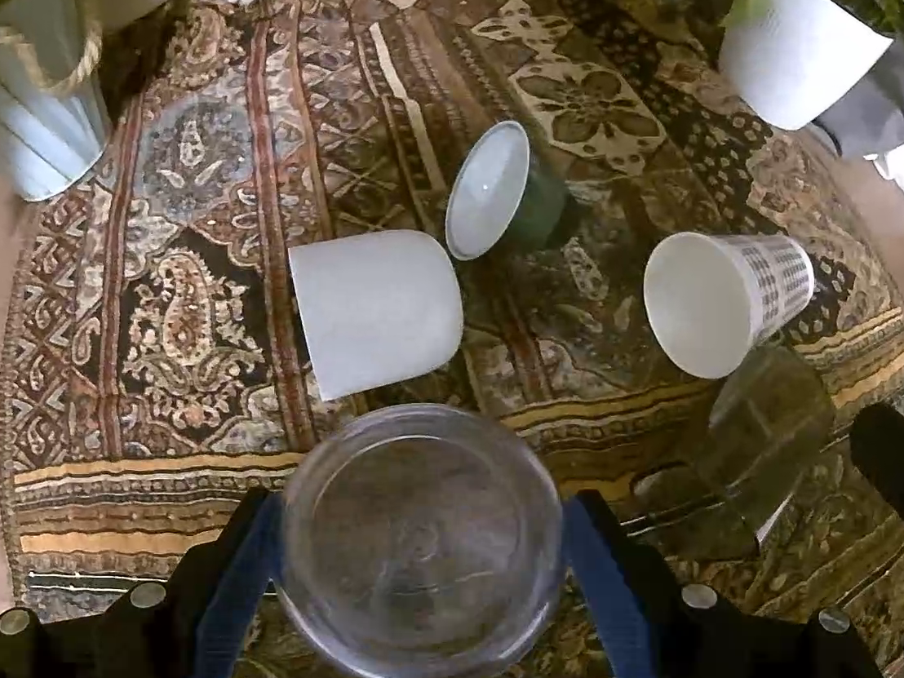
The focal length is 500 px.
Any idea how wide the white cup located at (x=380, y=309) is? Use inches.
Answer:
~2.5 inches
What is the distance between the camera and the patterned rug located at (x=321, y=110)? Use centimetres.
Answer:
~30.2 centimetres
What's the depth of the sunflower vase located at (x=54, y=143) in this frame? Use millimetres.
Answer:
~247 millimetres
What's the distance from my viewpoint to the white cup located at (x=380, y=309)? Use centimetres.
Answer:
~18.9 centimetres
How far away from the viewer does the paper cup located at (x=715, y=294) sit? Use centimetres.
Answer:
~20.4 centimetres
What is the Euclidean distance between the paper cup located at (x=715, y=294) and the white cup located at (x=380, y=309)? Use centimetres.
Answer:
~15.4 centimetres
